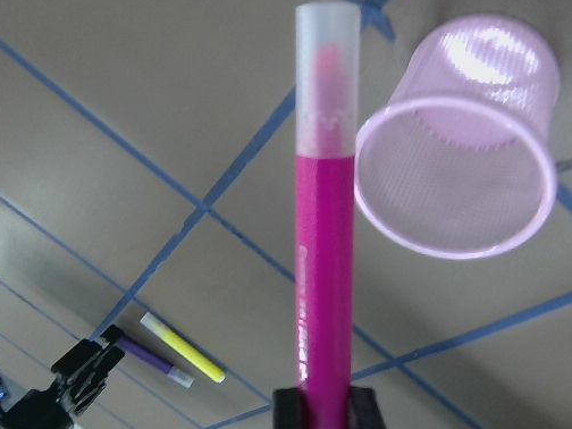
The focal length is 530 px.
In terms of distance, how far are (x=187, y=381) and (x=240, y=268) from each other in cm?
30.5

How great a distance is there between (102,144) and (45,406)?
0.36 m

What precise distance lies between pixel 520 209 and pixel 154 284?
45.7cm

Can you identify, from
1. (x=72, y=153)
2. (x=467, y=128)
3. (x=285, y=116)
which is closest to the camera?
(x=467, y=128)

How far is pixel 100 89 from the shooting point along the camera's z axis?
437 millimetres

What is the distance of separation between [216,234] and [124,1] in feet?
0.71

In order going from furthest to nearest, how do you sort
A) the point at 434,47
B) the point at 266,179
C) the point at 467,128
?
the point at 266,179, the point at 467,128, the point at 434,47

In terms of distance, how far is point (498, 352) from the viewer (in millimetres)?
441

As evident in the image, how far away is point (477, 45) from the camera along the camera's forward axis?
0.849 ft

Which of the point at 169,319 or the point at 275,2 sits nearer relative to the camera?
the point at 275,2

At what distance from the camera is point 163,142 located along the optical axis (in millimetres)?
446

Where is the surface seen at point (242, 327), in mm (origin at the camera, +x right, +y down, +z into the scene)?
(-50, 128, 594)

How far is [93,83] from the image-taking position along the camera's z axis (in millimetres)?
436

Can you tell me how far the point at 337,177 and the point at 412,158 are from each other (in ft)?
0.58

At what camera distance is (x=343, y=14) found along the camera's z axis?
11.9 centimetres

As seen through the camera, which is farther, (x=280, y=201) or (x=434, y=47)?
(x=280, y=201)

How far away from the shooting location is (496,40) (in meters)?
0.26

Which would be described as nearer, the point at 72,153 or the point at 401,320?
the point at 401,320

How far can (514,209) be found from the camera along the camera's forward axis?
25.4 cm

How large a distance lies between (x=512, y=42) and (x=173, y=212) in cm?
34.0

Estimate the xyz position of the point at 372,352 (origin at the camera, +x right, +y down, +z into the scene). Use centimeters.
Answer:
(8.6, 13.6, 51.8)

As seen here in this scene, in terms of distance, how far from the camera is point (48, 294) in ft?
2.52

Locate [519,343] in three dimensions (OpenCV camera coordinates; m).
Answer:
(0.188, 0.104, 0.424)
